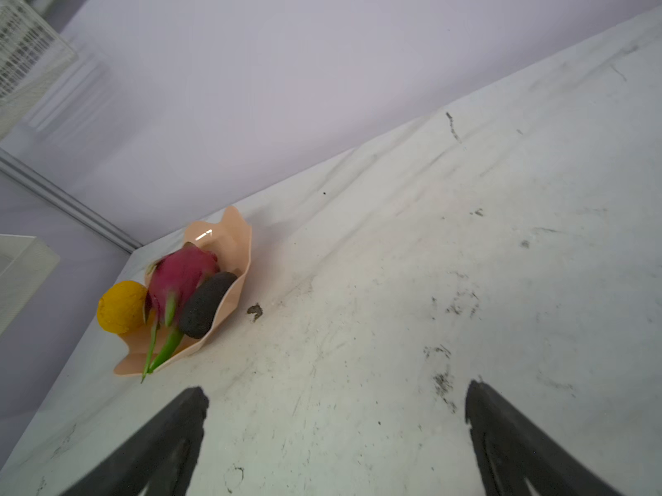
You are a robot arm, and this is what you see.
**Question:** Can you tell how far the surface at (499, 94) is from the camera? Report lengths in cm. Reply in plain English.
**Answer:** Along the camera's viewing axis, the surface at (499, 94) is 38.1 cm out.

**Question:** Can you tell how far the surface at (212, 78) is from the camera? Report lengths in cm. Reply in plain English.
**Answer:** Along the camera's viewing axis, the surface at (212, 78) is 45.8 cm out.

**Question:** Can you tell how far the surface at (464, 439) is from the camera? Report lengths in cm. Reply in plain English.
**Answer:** Along the camera's viewing axis, the surface at (464, 439) is 20.2 cm out.

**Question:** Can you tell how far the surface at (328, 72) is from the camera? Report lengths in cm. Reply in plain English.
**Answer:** Along the camera's viewing axis, the surface at (328, 72) is 43.8 cm out.

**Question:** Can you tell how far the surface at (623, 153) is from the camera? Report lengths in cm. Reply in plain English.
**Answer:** Along the camera's viewing axis, the surface at (623, 153) is 25.5 cm out.

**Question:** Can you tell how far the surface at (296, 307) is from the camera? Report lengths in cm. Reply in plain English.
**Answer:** Along the camera's viewing axis, the surface at (296, 307) is 35.3 cm out.

